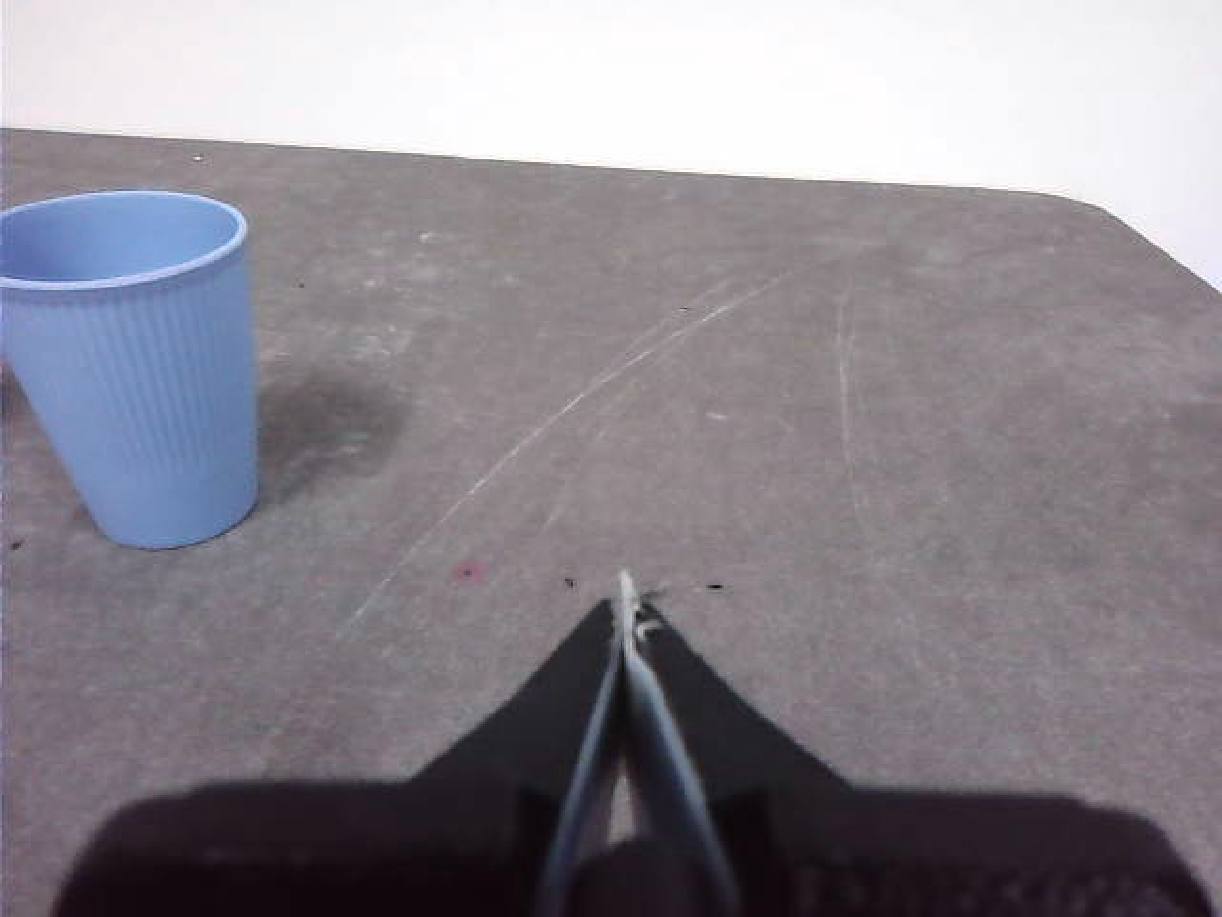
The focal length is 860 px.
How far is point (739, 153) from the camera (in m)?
0.713
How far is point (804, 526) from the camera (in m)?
0.339
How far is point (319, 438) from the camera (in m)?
0.368
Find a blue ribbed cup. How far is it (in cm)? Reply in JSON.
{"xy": [125, 285], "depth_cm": 24.0}
